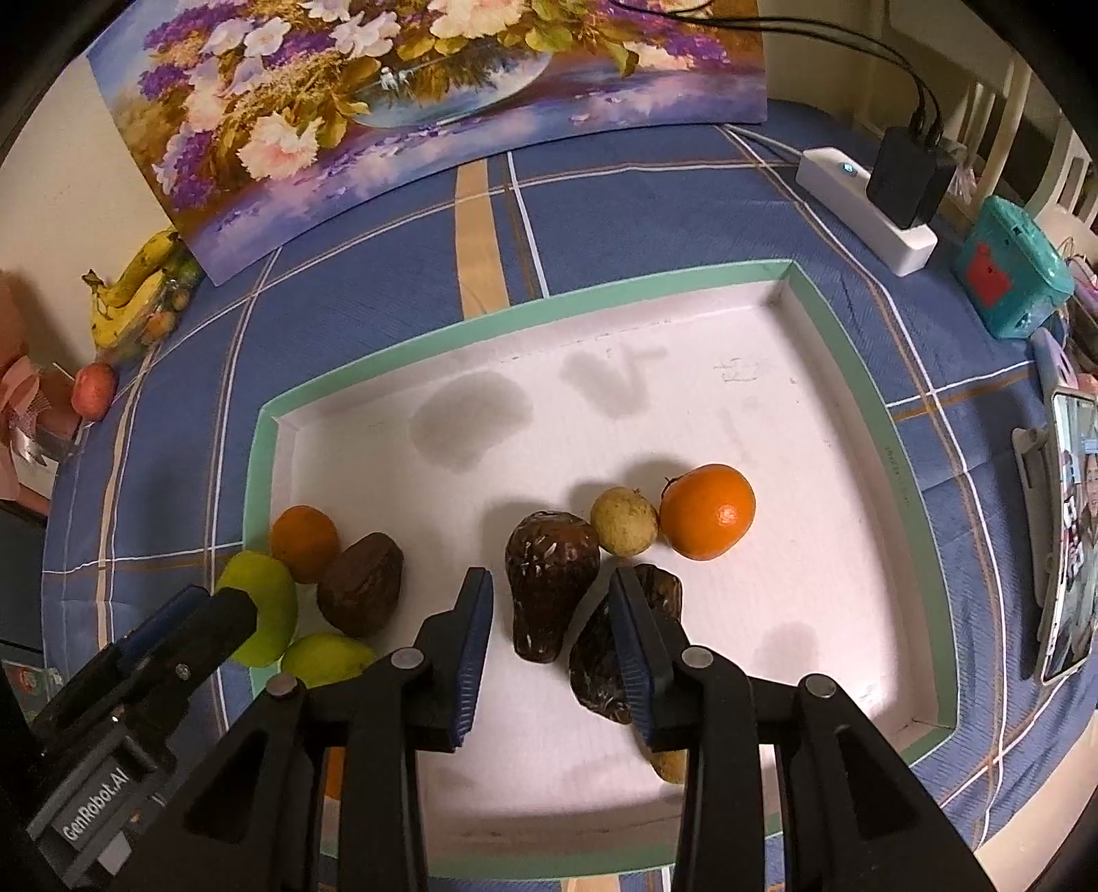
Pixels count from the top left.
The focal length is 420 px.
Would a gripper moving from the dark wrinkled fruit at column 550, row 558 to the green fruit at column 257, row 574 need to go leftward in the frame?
yes
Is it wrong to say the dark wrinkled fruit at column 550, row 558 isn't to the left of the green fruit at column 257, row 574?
no
